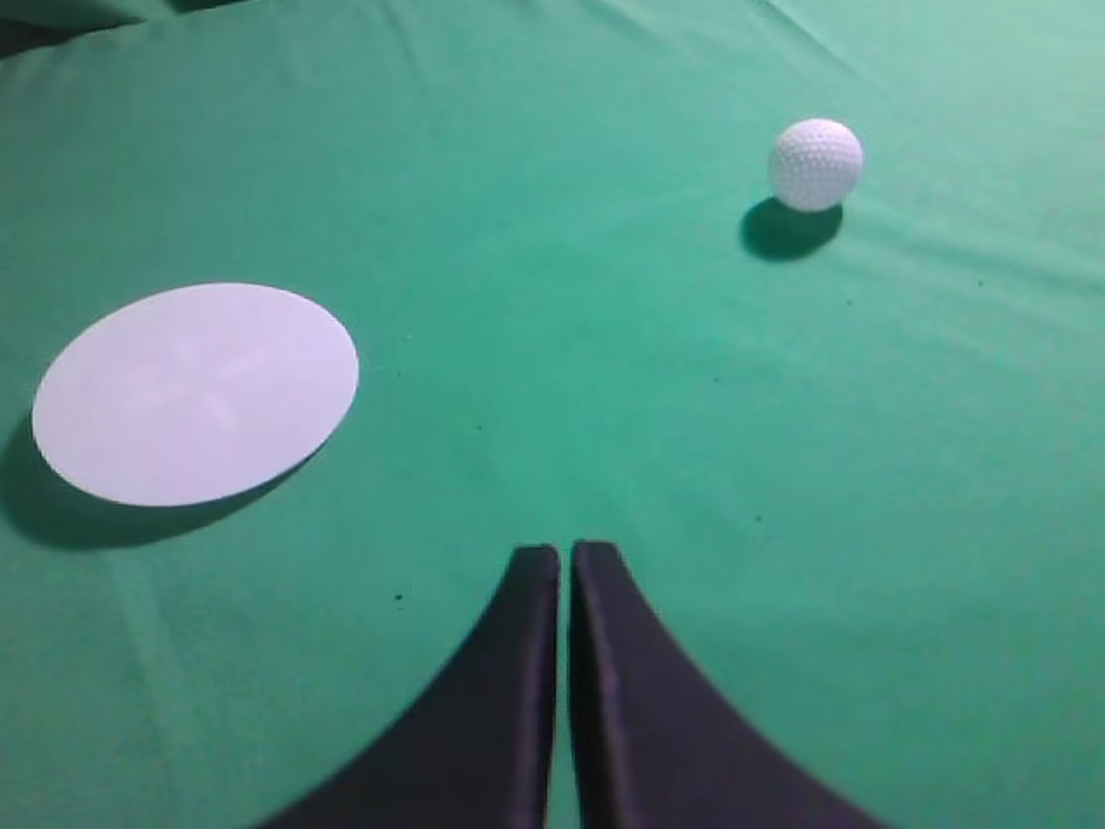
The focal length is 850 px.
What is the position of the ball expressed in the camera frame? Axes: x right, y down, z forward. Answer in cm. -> [11.2, -9.2, 35.9]
